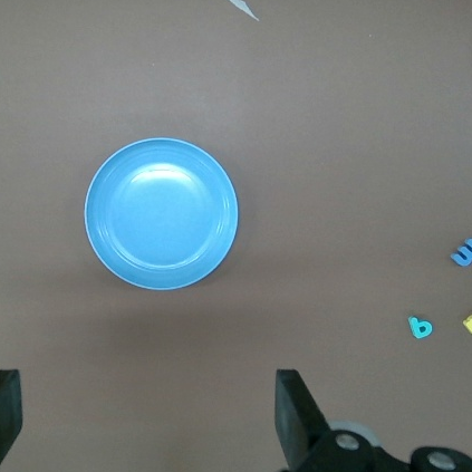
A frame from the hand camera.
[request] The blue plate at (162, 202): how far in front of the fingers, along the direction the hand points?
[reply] 0.414 m
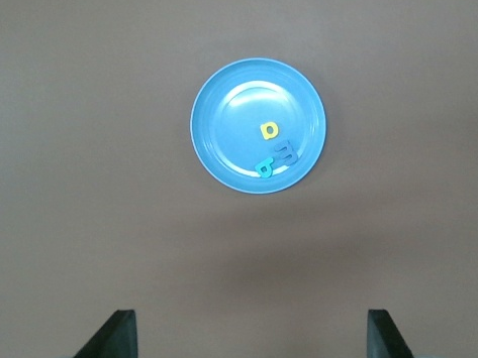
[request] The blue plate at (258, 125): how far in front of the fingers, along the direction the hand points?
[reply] 0.432 m
